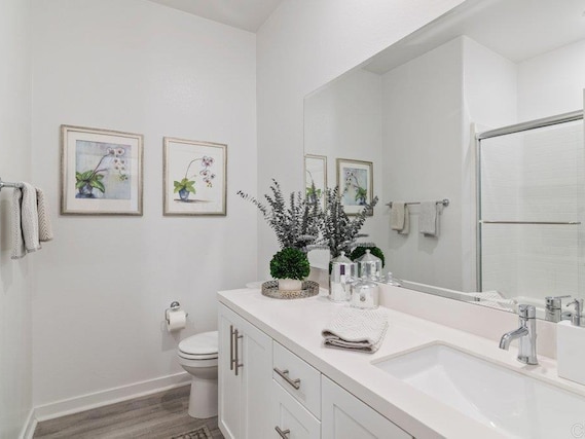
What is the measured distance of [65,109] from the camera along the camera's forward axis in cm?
220

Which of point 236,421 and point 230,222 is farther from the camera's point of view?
point 230,222

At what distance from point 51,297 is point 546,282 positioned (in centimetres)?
260

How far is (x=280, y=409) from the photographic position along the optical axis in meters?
1.17

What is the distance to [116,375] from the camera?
7.69 ft

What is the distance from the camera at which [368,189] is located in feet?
5.37

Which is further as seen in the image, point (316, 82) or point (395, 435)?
point (316, 82)

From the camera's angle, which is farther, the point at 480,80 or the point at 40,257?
the point at 40,257

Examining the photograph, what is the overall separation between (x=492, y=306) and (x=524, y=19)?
0.93 m

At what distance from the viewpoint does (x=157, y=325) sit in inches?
97.3

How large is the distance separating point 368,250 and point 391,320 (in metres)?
0.40

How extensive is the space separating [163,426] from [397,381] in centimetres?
182

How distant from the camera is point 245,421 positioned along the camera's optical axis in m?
1.49

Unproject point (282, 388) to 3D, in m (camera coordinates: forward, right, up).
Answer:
(1.16, -0.03, -0.59)

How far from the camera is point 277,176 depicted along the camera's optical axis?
2.53 meters

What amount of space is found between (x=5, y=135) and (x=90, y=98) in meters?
0.91

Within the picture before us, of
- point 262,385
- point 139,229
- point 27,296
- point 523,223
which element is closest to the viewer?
point 523,223

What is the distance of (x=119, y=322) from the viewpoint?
2360 millimetres

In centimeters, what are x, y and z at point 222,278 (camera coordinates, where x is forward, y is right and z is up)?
(270, -56, -47)

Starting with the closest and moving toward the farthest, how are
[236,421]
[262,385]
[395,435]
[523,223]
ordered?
[395,435], [523,223], [262,385], [236,421]

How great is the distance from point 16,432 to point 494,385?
2187 mm

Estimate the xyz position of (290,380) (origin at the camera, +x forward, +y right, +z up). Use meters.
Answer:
(1.08, -0.01, -0.52)

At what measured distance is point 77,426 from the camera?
207 centimetres
